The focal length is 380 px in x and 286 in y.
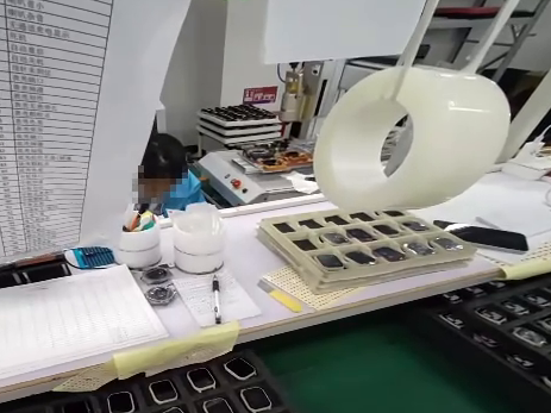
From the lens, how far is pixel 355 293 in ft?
2.11

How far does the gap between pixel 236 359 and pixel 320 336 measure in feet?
0.66

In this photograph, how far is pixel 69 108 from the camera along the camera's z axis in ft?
0.74

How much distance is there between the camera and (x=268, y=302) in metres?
0.58

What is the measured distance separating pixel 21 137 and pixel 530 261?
0.87m

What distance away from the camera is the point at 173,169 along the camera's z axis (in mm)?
1097

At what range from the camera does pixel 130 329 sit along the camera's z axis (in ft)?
1.56

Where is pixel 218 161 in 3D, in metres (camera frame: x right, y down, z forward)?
(-0.213, -0.208, 1.484)

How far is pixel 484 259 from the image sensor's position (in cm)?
77.5

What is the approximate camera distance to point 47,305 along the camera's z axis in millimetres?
494

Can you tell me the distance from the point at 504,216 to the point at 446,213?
0.12 metres

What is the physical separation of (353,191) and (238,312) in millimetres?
312

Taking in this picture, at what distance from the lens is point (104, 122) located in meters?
0.24

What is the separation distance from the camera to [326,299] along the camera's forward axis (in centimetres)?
61.6

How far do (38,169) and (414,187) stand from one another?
25.6 cm

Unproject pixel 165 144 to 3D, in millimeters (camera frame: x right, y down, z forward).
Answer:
(-297, -217, 1075)

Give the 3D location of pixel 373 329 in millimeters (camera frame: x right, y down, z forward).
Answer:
(203, 331, 789)
